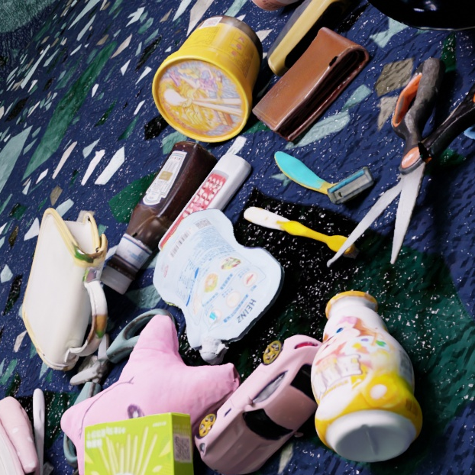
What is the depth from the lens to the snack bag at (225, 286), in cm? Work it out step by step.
Opposite edges: (272, 254), (192, 348)
Actual span across the line of sight ≈ 11.6 cm
Apparent span = √((272 − 192)² + (348 − 254)²) = 123 px
Focal length ≈ 700 px
Depth = focal length × actual span / apparent span = 700 × 11.6 / 123 = 66.0 cm
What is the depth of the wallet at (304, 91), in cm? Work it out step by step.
Opposite edges: (349, 39), (272, 130)
Actual span across the line of sight ≈ 12.7 cm
Apparent span = √((349 − 272)² + (130 − 39)²) = 119 px
Depth = focal length × actual span / apparent span = 700 × 12.7 / 119 = 74.7 cm
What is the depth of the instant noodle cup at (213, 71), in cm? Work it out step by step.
Opposite edges: (210, 17), (209, 142)
Actual span across the line of sight ≈ 15.1 cm
Apparent span = √((210 − 209)² + (142 − 17)²) = 125 px
Depth = focal length × actual span / apparent span = 700 × 15.1 / 125 = 84.6 cm
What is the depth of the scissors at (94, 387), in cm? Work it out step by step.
Opposite edges: (164, 309), (65, 460)
Actual span across the line of sight ≈ 18.5 cm
Apparent span = √((164 − 65)² + (460 − 309)²) = 181 px
Depth = focal length × actual span / apparent span = 700 × 18.5 / 181 = 71.5 cm
